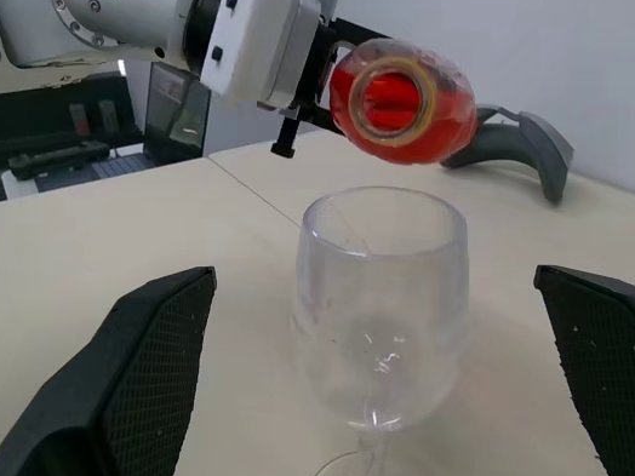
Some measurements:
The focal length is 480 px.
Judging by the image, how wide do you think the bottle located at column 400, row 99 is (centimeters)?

4.7 cm, roughly.

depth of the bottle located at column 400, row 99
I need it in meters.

About 0.194 m from the camera.

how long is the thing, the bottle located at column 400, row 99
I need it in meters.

I'd put the bottle located at column 400, row 99 at 0.067 m.

